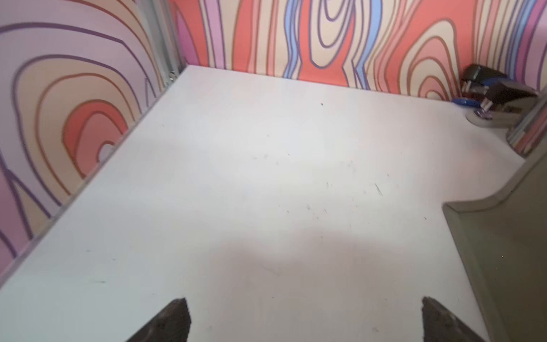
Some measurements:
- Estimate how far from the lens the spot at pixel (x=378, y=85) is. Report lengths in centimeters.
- 43.0 centimeters from the camera.
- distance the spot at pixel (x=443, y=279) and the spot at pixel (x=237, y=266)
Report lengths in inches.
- Somewhere around 7.3 inches.
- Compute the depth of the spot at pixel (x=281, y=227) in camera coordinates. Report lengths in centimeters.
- Depth: 23.5 centimeters.
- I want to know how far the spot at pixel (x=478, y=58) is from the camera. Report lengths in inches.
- I'd estimate 14.5 inches.
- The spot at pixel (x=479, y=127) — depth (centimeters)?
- 34.3 centimeters or so.
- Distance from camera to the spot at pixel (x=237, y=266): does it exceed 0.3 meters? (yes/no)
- No.
